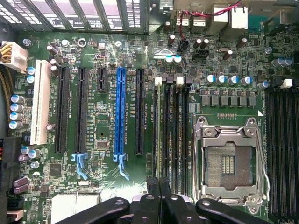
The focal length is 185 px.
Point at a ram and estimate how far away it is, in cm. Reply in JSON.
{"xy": [159, 127], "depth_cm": 19.8}
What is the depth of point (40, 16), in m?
0.178
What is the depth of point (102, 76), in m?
0.196
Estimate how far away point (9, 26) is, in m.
0.194
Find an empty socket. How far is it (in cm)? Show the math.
Pixel: (228, 161)
Endpoints: (194, 162), (264, 165)
Apparent span = sqrt((264 - 194)^2 + (165 - 162)^2) = 70 px
Physical span ≈ 7.7 cm
Distance from the camera = focal length * physical span / apparent span = 185 * 7.7 / 70 = 20.4 cm
